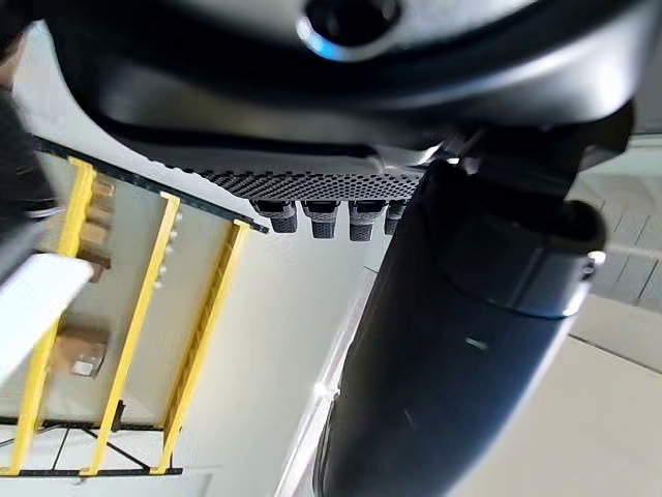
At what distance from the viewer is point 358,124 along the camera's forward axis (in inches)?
2.03

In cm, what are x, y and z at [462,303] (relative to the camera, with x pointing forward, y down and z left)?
(5.6, 0.8, -2.1)

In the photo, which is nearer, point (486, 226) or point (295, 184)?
point (486, 226)

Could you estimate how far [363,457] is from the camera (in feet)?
0.26

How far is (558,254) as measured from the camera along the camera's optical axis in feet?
0.17

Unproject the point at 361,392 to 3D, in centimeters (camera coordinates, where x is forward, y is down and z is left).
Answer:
(7.5, 3.2, -0.4)

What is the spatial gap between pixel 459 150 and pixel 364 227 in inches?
4.33

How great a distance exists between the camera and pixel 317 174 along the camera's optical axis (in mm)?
75

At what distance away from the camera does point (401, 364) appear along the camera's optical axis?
0.07 metres

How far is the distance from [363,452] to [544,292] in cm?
5.8

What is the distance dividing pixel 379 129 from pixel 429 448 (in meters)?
0.07

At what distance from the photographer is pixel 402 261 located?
0.208 ft

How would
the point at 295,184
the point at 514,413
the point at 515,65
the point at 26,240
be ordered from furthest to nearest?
the point at 26,240 → the point at 295,184 → the point at 514,413 → the point at 515,65

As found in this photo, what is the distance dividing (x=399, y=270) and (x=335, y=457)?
0.194 ft

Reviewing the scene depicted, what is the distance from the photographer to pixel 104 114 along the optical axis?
54 mm

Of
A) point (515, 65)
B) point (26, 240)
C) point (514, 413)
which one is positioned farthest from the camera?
point (26, 240)

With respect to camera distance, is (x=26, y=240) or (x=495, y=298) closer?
(x=495, y=298)

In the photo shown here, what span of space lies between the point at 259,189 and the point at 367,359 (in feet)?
0.19

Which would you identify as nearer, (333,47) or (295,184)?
(333,47)

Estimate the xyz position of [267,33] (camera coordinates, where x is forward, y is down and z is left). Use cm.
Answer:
(4.1, -2.9, 1.0)

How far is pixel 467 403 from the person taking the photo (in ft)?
0.20

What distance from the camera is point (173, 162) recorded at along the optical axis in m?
0.07
